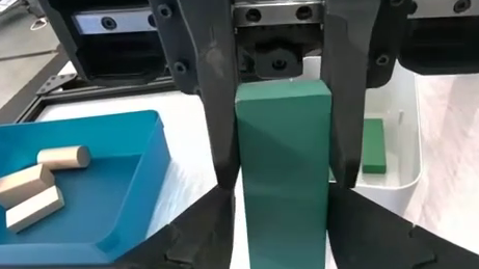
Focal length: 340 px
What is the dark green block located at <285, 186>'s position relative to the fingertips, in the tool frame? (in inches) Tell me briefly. You'd move 0.0 inches right, 0.3 inches up and 0.3 inches back.
